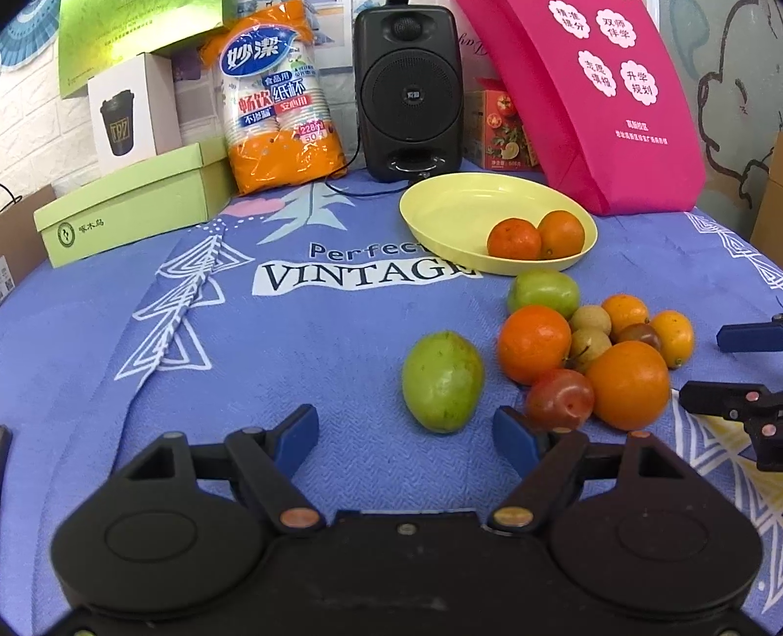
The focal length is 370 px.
sensor-to-green box near (132, 206) distance (inches): 13
depth order the white box near (132, 105) vs the green mango - farther: white box
distance camera to the red plum (inches): 6
the black speaker near (409, 91) to the yellow plate near (455, 211) straight line (inches): 6
